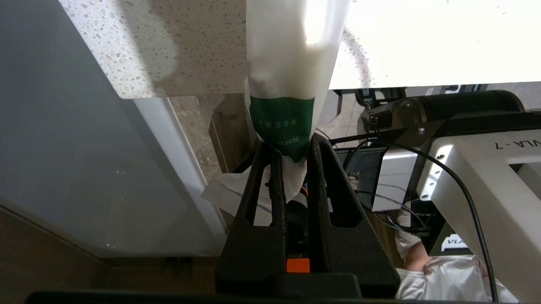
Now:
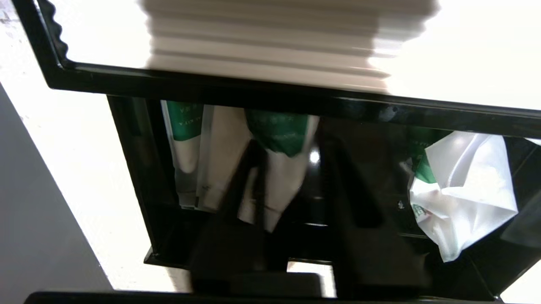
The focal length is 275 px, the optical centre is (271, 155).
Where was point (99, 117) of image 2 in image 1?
out of view
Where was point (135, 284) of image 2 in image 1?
[138, 81]
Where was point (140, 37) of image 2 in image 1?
out of view
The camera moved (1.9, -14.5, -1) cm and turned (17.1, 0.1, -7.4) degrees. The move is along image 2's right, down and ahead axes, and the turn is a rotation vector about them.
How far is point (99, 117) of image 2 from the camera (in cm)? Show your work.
Same point in image 1: out of view, so can't triangulate
Depth ≈ 17.4 cm
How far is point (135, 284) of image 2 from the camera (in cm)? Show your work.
Same point in image 1: (138, 81)
Lens distortion: small
Corrected for the turn = (138, 81) rotated by (-17.1, -0.1, 7.4) degrees = (148, 149)
Disparity in y = 149 - 284 = -135 px
Pixels from centre = 149 - 155 = -6 px
Depth = (focal length × move down - pixels from centre × move ahead) / disparity = (275 × (-14.5) - (-6) × (-1)) / (-135) = (-3987.5 - 6) / (-135) = -3993.5 / (-135) = 29.6 cm
